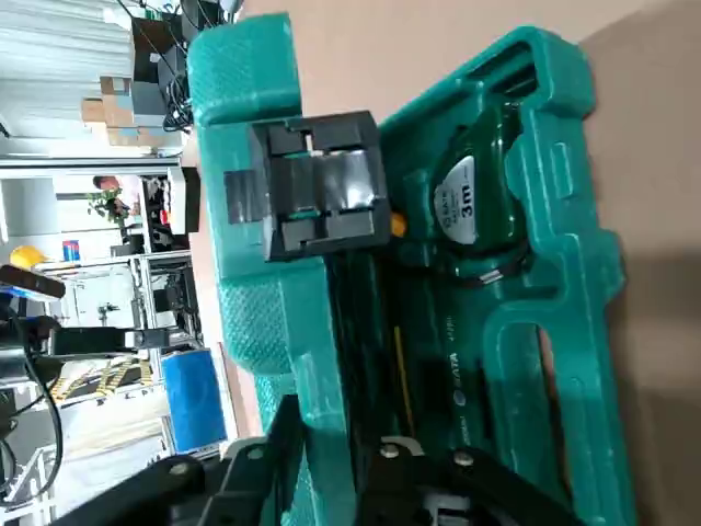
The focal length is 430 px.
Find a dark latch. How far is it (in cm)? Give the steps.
Location: (320, 184)
Edge pixels: (227, 198), (383, 174)
Size in pixels = √((383 − 227)² + (198 − 174)²) = 158 px
Physical size ≈ 5.0 cm
Distance from the camera = focal length × physical size ÷ size in pixels = 430 × 5.0 ÷ 158 = 13.6 cm
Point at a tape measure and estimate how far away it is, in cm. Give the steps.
Location: (470, 209)
Edge pixels: (473, 123), (479, 257)
Size in pixels = √((479 − 473)² + (257 − 123)²) = 134 px
Physical size ≈ 6.5 cm
Distance from the camera = focal length × physical size ÷ size in pixels = 430 × 6.5 ÷ 134 = 20.9 cm
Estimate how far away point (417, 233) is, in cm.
25.7
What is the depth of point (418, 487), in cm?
10.0
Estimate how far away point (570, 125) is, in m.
0.18
